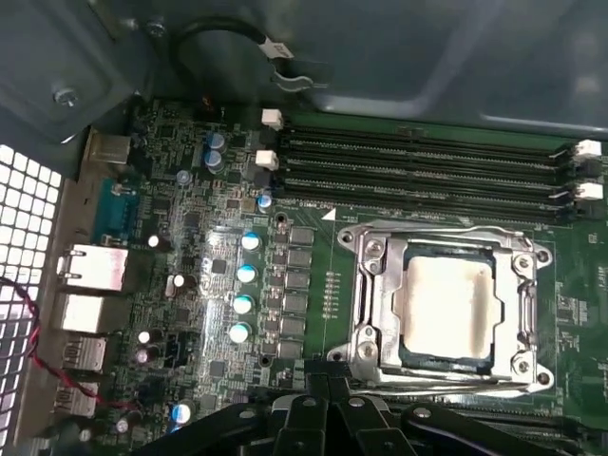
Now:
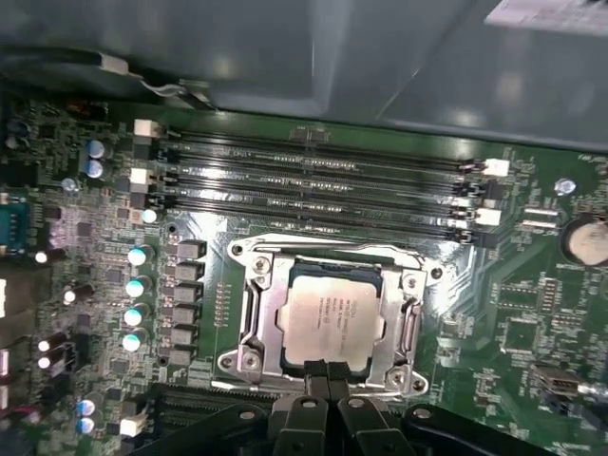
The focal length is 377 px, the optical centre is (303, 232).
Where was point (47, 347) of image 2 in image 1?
[147, 338]
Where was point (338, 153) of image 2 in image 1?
[439, 145]
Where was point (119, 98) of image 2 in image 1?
[235, 102]
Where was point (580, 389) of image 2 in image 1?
out of view
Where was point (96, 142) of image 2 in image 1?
[217, 135]
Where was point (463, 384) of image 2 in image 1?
[588, 376]
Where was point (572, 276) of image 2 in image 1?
out of view
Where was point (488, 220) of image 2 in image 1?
[593, 194]
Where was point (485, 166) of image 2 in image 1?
[580, 148]
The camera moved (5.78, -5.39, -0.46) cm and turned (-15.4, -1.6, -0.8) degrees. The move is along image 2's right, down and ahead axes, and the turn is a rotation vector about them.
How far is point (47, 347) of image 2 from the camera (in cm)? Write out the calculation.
In image 1: (147, 338)
Lens distortion: small
With the camera's turn undone = (147, 338) rotated by (15.4, 1.6, 0.8) degrees = (164, 231)
Shift in x = 164 - 47 = 117 px
Pixels from centre = 164 - 303 = -139 px
Depth = (focal length * move right - pixels from centre * move ahead) / shift = (377 * 5.78 - (-139) * (-0.46)) / 117 = (2179.06 - 63.94) / 117 = 2115.12 / 117 = 18.1 cm
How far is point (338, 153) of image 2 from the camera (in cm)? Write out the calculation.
In image 1: (439, 145)
Lens distortion: small
With the camera's turn undone = (439, 145) rotated by (15.4, 1.6, 0.8) degrees = (469, 29)
Shift in x = 469 - 338 = 131 px
Pixels from centre = 469 - 303 = 166 px
Depth = (focal length * move right - pixels from centre * move ahead) / shift = (377 * 5.78 - 166 * (-0.46)) / 131 = (2179.06 - (-76.36)) / 131 = 2255.42 / 131 = 17.2 cm
